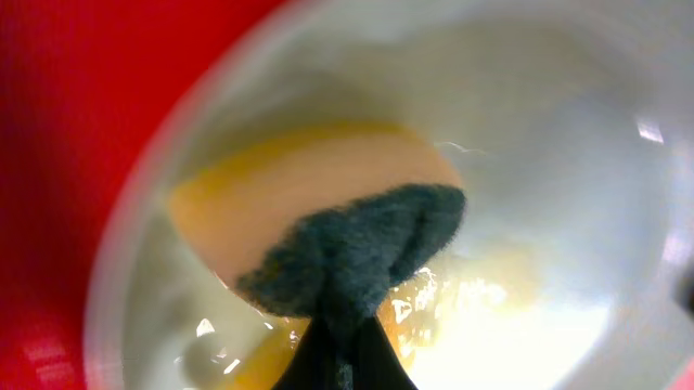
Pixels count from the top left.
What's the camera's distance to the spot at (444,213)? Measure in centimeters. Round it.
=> 10
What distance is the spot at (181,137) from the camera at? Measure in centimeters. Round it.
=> 8
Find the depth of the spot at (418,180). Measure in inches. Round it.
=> 4
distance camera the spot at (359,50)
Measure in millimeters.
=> 82
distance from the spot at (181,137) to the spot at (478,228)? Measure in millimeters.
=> 85
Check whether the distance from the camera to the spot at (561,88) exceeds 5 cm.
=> Yes.
